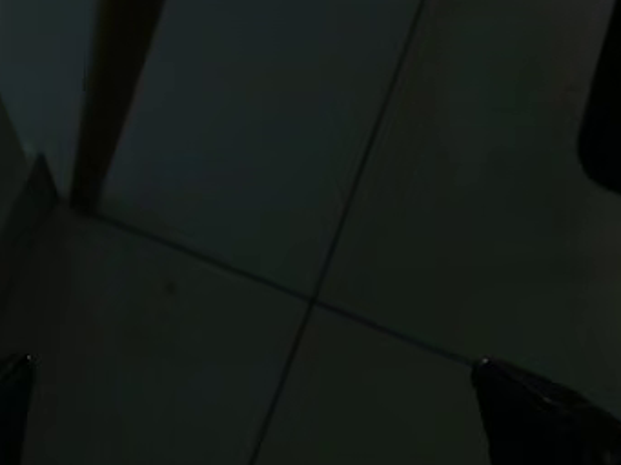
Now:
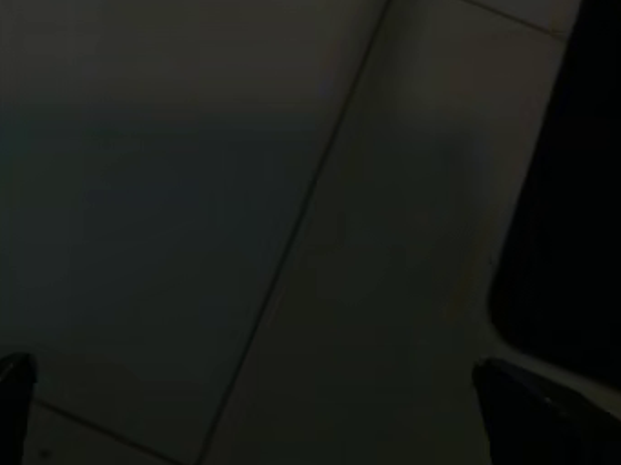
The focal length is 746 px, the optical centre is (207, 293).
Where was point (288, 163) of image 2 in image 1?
[381, 26]
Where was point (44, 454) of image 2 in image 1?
[172, 287]
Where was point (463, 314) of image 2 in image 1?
[552, 159]
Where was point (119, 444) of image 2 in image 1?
[240, 277]
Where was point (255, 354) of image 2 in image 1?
[362, 196]
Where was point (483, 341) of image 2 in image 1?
[572, 183]
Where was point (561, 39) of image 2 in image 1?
out of view
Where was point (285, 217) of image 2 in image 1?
[381, 75]
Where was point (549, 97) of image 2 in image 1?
out of view
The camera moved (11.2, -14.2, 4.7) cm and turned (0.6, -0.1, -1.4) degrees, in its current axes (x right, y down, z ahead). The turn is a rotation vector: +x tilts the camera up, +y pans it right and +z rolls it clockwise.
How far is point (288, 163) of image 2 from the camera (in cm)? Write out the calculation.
Match in image 1: (381, 26)
Lens distortion: small
Corrected for the turn = (381, 26) rotated by (-0.6, 0.1, 1.4) degrees = (388, 39)
Disparity in y = 39 - 163 = -124 px
Pixels from centre = 39 - 293 = -254 px
Depth = (focal length * move down - pixels from centre * move ahead) / disparity = (746 * (-14.2) - (-254) * 4.7) / (-124) = (-10593.2 - (-1193.8)) / (-124) = -9399.4 / (-124) = 75.8 cm
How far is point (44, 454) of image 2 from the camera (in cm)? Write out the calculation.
Match in image 1: (172, 287)
Lens distortion: small
Corrected for the turn = (172, 287) rotated by (-0.6, 0.1, 1.4) degrees = (173, 294)
Disparity in y = 294 - 454 = -160 px
Pixels from centre = 294 - 293 = 1 px
Depth = (focal length * move down - pixels from centre * move ahead) / disparity = (746 * (-14.2) - 1 * 4.7) / (-160) = (-10593.2 - 4.7) / (-160) = -10597.9 / (-160) = 66.2 cm
